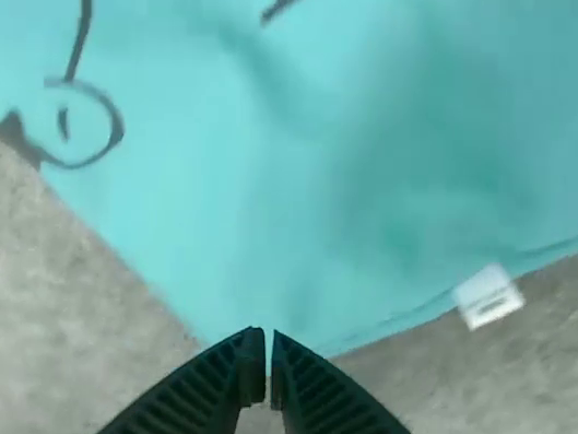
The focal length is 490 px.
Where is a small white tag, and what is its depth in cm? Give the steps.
Pixel: (488, 295)
Edges: (460, 309), (513, 282)
Apparent span = √((513 − 460)² + (309 − 282)²) = 59 px
Actual span ≈ 2.0 cm
Depth = focal length × actual span ÷ apparent span = 490 × 2.0 ÷ 59 = 16.6 cm
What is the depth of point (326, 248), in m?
0.173
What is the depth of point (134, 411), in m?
0.096
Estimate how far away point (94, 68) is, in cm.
14.8
